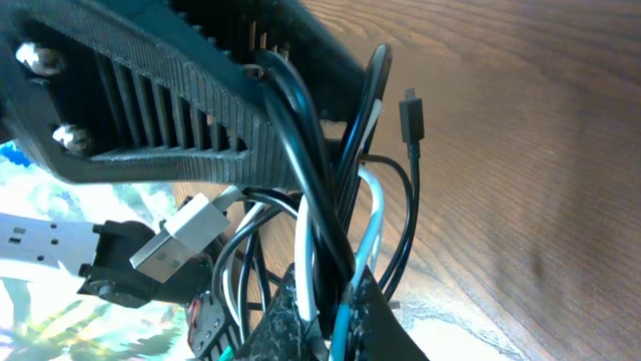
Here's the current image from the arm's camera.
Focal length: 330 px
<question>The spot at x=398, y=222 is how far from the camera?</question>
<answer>That's 30.5 cm.</answer>
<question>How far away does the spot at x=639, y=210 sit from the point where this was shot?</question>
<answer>19.5 cm.</answer>
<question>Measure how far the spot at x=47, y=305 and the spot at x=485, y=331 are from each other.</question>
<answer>I'd say 122.0 cm.</answer>
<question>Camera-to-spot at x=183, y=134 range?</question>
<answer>Roughly 7.8 cm.</answer>
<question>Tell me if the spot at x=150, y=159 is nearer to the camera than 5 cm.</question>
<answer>No</answer>
